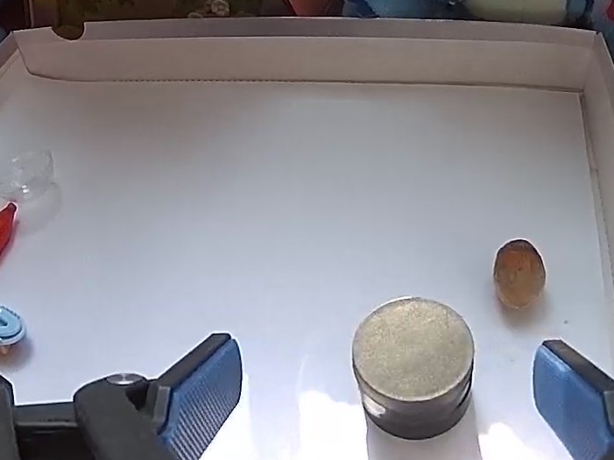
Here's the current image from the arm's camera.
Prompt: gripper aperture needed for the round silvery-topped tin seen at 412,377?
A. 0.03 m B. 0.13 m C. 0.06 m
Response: A

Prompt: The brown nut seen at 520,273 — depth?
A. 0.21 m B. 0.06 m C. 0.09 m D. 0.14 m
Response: A

